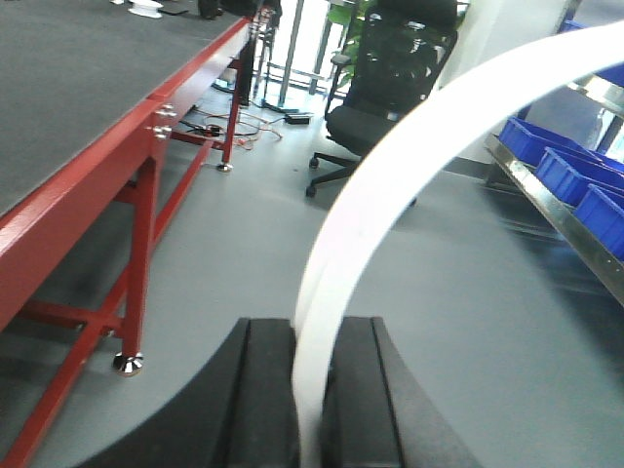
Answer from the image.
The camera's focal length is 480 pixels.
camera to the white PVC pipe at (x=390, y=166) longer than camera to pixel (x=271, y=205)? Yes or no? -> no
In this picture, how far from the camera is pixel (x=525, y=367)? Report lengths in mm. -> In this image, the depth of pixel (x=525, y=367) is roughly 1657 mm.
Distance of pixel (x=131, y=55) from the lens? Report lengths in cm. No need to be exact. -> The distance from the camera to pixel (x=131, y=55) is 117 cm.
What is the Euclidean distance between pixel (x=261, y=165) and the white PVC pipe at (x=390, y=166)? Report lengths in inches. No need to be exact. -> distance from pixel (x=261, y=165) to the white PVC pipe at (x=390, y=166) is roughly 95 in
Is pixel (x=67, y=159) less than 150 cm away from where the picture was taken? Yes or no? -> yes
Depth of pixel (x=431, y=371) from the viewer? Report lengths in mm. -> The camera is separated from pixel (x=431, y=371) by 1540 mm.
